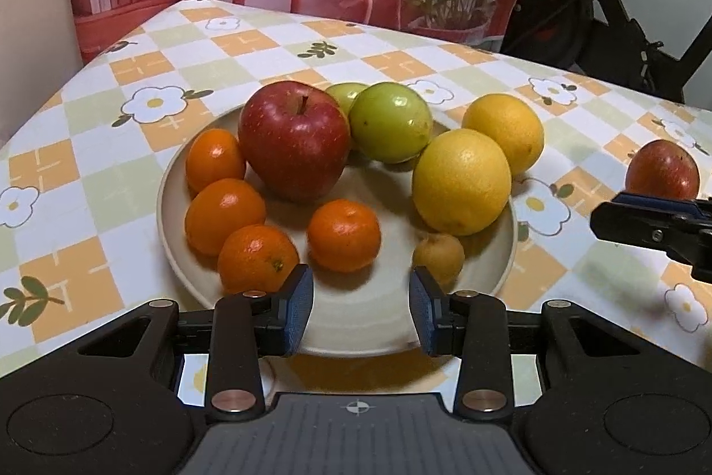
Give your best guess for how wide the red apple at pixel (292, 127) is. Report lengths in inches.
approx. 2.2 inches
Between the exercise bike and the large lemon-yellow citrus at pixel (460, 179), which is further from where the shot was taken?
the exercise bike
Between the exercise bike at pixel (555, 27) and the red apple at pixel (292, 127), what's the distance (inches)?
approx. 52.9 inches
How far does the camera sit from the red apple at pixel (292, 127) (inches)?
approx. 8.4 inches
